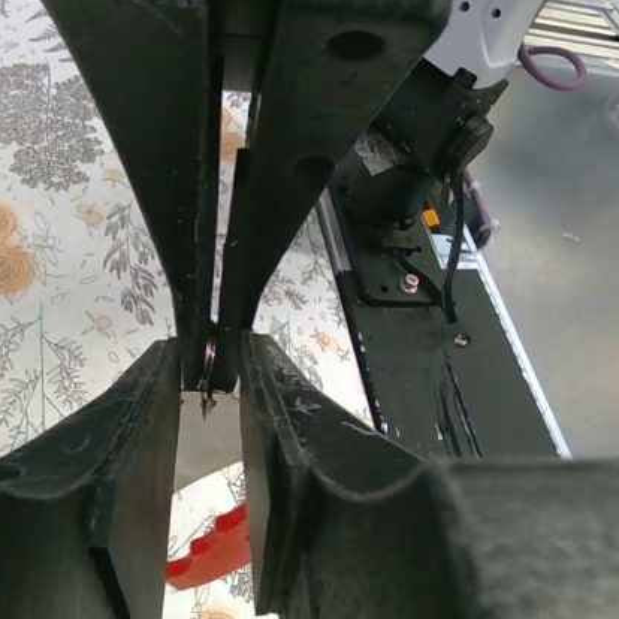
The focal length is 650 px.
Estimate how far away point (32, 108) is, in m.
0.52
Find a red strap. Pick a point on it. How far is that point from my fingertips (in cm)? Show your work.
Where the fingertips would meet: at (207, 348), depth ≈ 14.9 cm
Red strap: at (220, 544), depth ≈ 23.8 cm
Forward = object depth - fingertip depth = 23.8 - 14.9 = 8.9 cm
Right of the fingertips ≈ 0.4 cm
Down from the fingertips ≈ 8.4 cm
Straight-line distance = sqrt(forward^2 + right^2 + down^2) = sqrt(8.9^2 + 0.4^2 + 8.4^2) = 12.2 cm
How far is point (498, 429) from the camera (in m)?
0.42
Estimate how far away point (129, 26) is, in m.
0.08
